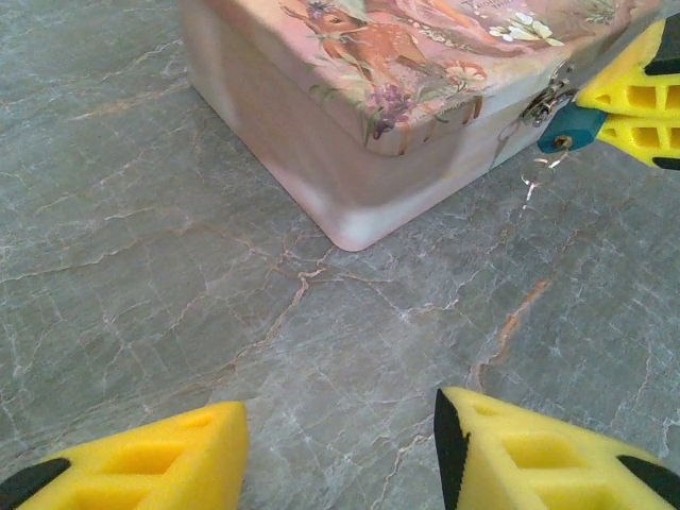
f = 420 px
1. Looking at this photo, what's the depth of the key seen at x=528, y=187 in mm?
271 mm
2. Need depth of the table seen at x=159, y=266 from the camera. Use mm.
200 mm
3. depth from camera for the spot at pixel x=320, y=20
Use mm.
177 mm
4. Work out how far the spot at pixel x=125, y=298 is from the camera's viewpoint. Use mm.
189 mm
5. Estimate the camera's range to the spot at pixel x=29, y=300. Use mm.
182 mm
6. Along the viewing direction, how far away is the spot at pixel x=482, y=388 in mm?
192 mm
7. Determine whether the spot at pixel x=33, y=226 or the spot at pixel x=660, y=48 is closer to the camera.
the spot at pixel x=660, y=48
